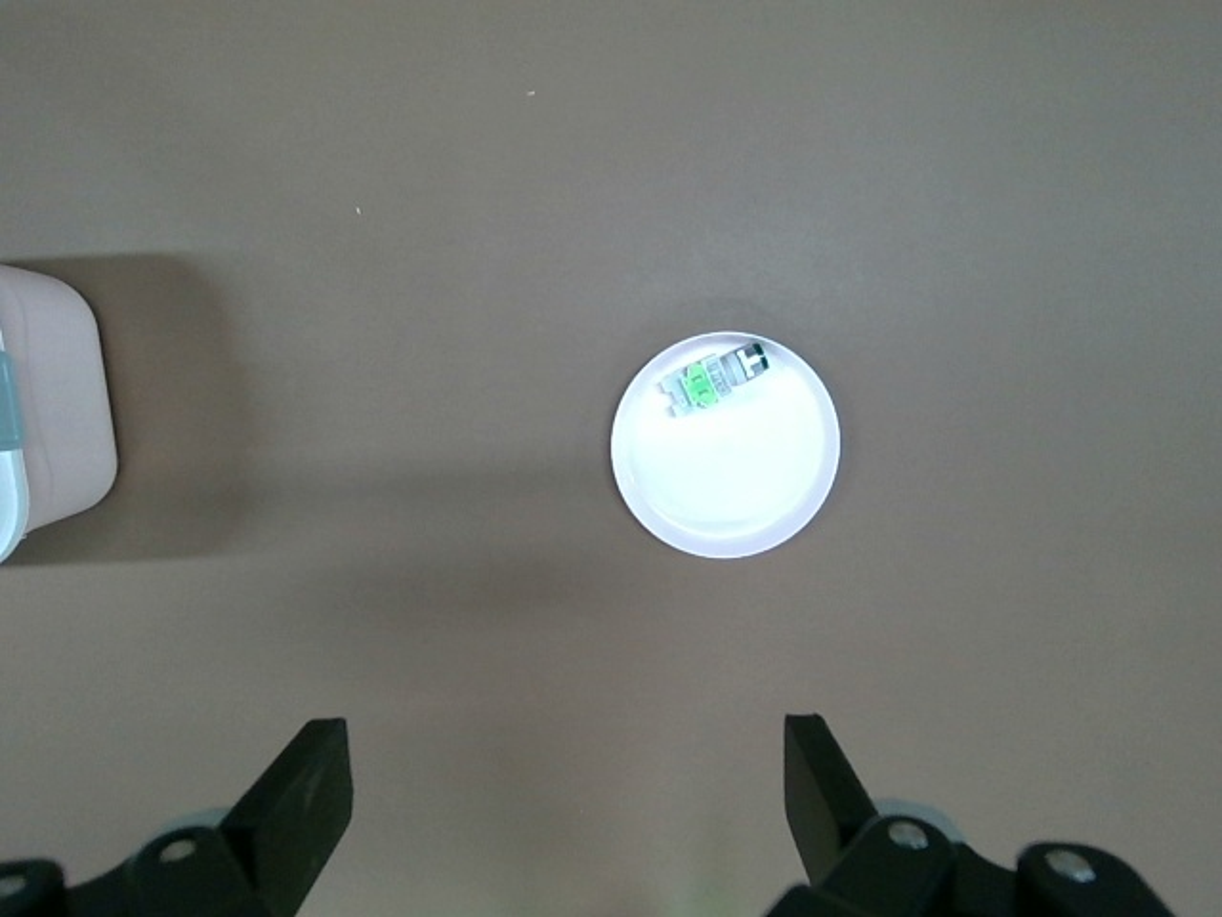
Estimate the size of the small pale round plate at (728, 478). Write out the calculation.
Physical size ≈ 18.5 cm
Opposite edges: (611, 445), (839, 445)
Size in the image = 839 - 611 = 228 px
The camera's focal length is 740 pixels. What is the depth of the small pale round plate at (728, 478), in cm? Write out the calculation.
Distance = focal length × physical size / size in the image = 740 × 18.5 / 228 = 60.0 cm
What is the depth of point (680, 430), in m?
0.613
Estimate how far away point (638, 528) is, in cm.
62.7
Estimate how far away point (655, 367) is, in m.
0.594
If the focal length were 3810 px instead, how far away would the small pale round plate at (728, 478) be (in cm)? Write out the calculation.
Distance = focal length × physical size / size in the image = 3810 × 18.5 / 228 = 309.1 cm
